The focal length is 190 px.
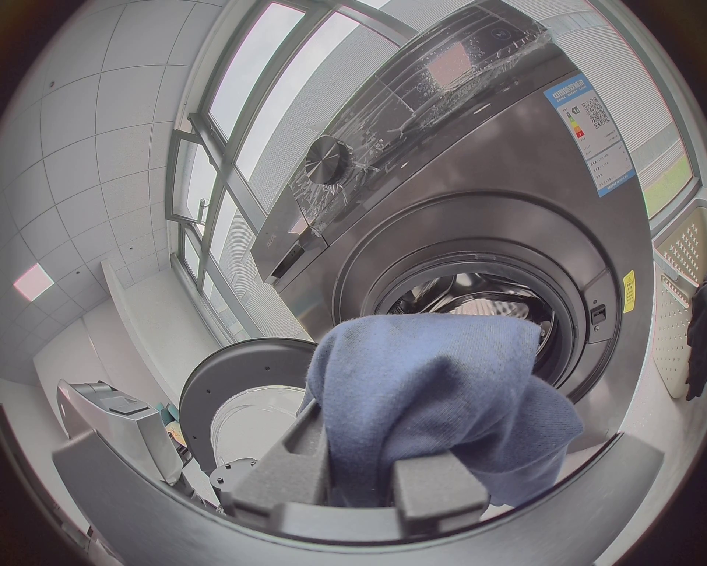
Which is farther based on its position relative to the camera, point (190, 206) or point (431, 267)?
point (190, 206)

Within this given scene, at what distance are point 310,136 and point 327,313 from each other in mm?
1143

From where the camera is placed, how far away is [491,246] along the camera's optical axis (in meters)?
0.17

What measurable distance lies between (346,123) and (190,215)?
10.479 ft

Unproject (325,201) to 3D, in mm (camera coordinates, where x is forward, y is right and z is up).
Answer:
(231, -36, 103)

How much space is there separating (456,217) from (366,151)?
0.12 meters

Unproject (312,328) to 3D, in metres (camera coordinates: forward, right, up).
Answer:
(0.403, -0.090, -0.100)

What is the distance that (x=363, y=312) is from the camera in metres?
0.31

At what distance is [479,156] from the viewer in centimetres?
13.7

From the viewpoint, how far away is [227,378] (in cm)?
27.8

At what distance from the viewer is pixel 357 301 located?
1.005 ft

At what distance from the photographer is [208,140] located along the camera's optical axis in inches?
49.44

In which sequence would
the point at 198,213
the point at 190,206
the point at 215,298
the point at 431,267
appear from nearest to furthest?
the point at 431,267, the point at 198,213, the point at 190,206, the point at 215,298

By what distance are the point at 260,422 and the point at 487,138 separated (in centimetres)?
48.9

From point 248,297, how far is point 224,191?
1.31 metres

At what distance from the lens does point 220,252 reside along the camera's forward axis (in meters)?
2.19

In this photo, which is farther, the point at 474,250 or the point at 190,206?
the point at 190,206

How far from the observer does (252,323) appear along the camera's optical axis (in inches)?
94.08

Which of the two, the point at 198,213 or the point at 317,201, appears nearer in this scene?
the point at 317,201

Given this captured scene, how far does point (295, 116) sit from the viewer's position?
941 mm

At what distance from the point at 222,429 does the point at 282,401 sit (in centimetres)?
14.5

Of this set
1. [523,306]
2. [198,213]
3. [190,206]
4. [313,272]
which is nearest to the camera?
[313,272]

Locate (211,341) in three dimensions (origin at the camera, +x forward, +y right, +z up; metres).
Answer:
(2.959, -2.656, -1.102)
